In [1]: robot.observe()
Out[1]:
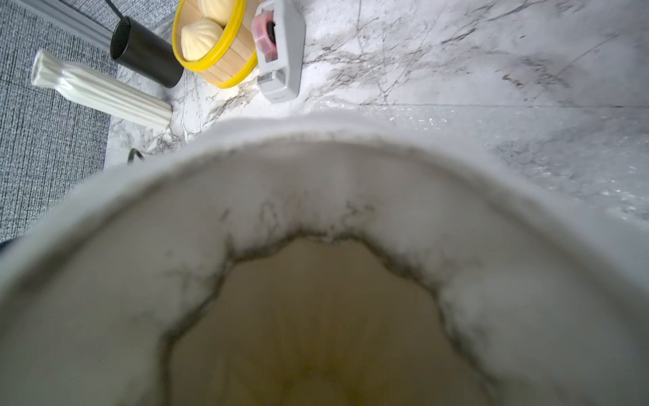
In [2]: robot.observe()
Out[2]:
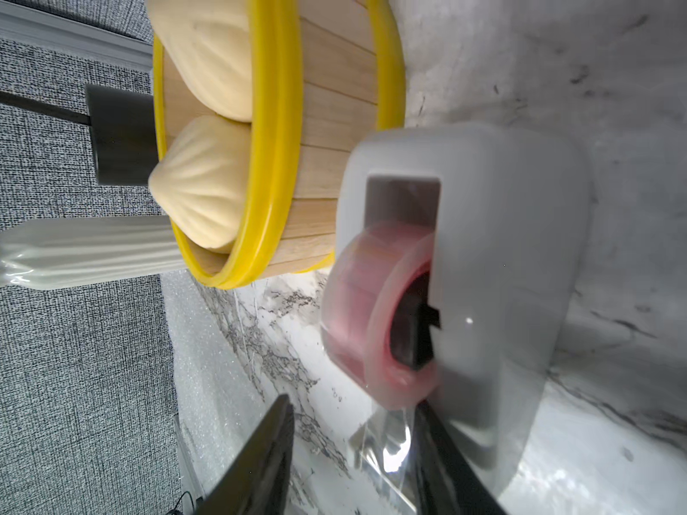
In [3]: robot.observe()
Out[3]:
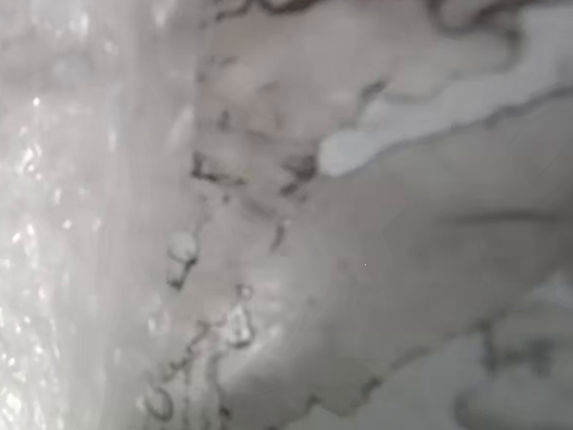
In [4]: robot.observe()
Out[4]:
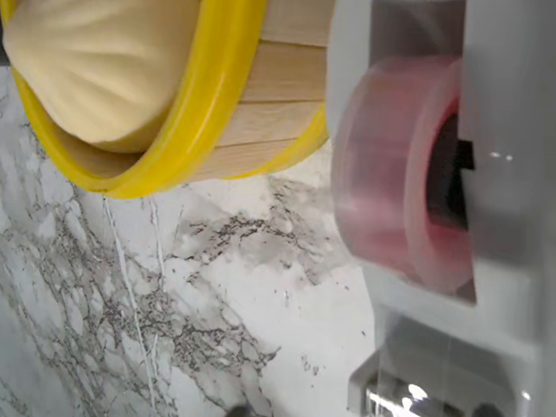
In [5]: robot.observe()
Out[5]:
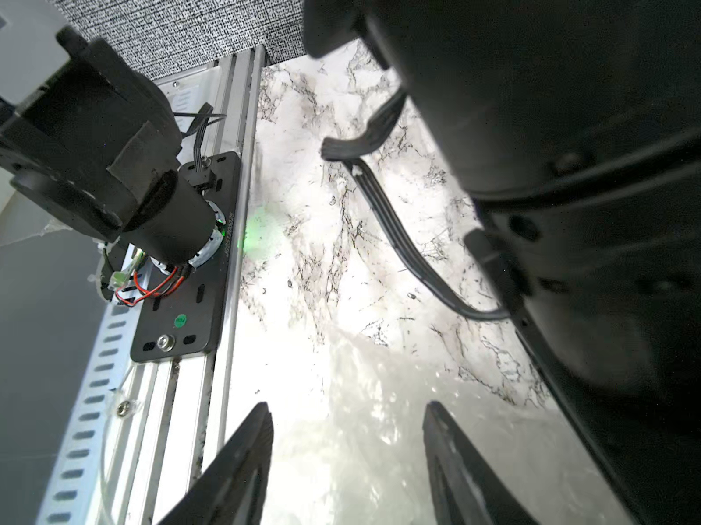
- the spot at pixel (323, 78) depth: 0.382 m
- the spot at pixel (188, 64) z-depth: 0.472 m
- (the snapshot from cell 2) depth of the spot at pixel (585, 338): 0.080 m
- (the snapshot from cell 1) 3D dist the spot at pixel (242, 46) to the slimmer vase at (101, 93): 0.257 m
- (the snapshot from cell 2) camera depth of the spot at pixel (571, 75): 0.074 m
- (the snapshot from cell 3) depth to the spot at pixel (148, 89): 0.064 m
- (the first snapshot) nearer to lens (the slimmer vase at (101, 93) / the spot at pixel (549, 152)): The spot at pixel (549, 152)
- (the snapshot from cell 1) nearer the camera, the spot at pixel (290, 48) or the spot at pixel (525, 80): The spot at pixel (525, 80)
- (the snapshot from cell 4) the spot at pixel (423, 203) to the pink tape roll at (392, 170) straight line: 0.009 m
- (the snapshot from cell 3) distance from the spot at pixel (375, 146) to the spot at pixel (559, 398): 0.027 m
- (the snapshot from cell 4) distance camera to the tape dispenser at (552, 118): 0.083 m
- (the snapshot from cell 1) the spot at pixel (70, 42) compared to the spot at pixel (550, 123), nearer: The spot at pixel (550, 123)
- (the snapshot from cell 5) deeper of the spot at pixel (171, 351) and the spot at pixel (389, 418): The spot at pixel (171, 351)
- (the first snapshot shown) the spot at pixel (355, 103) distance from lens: 0.284 m
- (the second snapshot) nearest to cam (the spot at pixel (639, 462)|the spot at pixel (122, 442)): The spot at pixel (639, 462)
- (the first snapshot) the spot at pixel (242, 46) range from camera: 0.340 m
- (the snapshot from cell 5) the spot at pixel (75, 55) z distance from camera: 0.148 m
